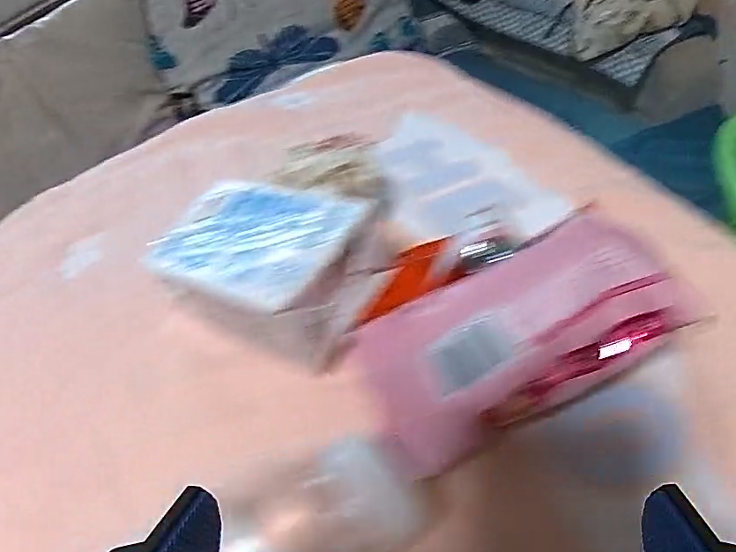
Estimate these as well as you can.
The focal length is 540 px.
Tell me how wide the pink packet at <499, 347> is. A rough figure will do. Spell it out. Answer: Two inches
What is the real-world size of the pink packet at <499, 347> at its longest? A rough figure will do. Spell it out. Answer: Four inches
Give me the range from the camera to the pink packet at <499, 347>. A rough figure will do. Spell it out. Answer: Seven inches
